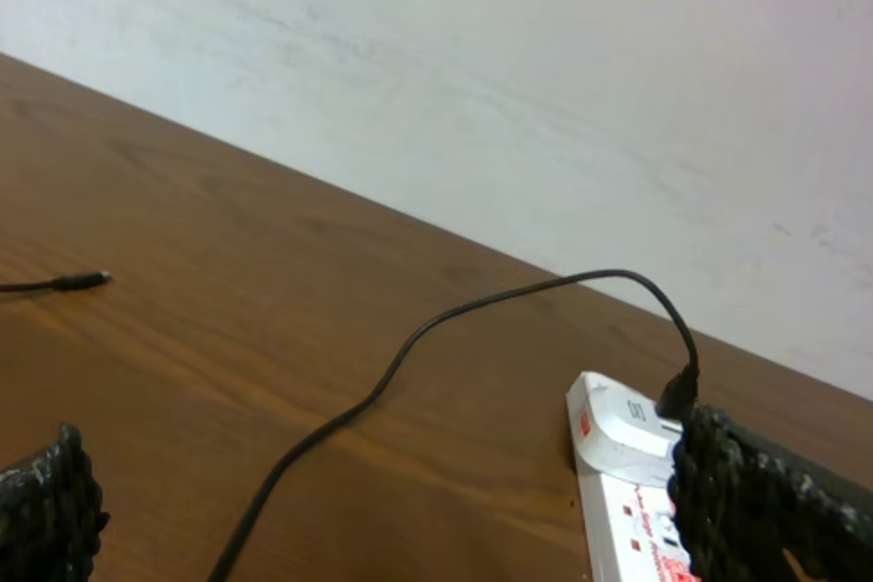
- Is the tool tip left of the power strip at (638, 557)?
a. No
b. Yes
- b. Yes
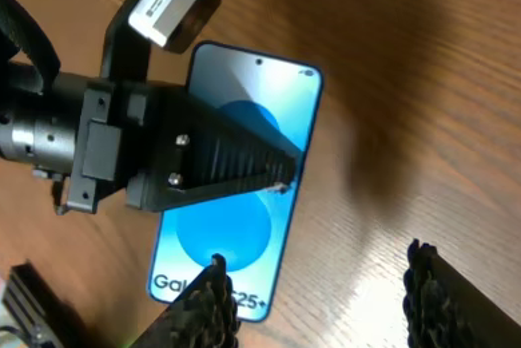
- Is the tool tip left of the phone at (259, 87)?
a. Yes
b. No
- b. No
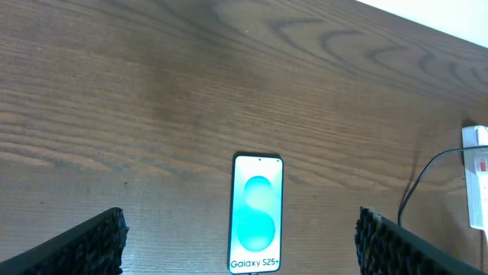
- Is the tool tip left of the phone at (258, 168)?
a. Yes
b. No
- a. Yes
